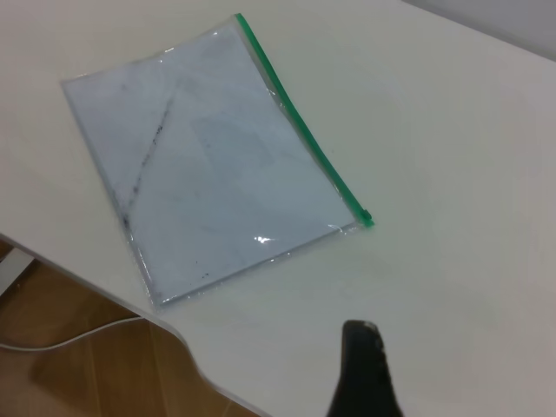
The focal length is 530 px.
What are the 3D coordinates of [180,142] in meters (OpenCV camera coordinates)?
(-0.102, -0.077, 0.581)

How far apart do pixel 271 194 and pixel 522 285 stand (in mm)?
264

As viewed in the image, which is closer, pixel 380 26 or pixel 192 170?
pixel 192 170

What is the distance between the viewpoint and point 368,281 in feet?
1.67

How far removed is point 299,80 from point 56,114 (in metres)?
0.28

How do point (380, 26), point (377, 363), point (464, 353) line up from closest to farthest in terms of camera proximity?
point (377, 363)
point (464, 353)
point (380, 26)

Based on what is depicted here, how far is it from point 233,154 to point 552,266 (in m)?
0.35

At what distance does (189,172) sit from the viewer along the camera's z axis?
1.840ft

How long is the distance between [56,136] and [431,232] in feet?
1.34

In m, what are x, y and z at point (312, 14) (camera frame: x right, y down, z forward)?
(0.052, -0.266, 0.710)

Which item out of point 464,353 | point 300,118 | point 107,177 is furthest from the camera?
point 300,118

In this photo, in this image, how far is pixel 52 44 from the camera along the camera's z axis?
645 millimetres

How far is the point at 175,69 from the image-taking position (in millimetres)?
636

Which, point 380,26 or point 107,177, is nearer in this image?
point 107,177

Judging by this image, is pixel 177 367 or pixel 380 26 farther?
pixel 177 367

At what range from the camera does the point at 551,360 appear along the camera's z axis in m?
0.48

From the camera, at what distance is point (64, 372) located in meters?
1.29

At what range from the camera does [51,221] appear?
1.707 feet

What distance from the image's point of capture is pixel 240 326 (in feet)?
1.57

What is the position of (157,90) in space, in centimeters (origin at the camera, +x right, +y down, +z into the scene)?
(-13.5, -14.3, 61.8)

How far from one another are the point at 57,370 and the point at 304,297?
3.316 ft

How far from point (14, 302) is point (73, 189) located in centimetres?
98.3

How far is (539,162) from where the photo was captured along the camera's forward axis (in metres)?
0.60
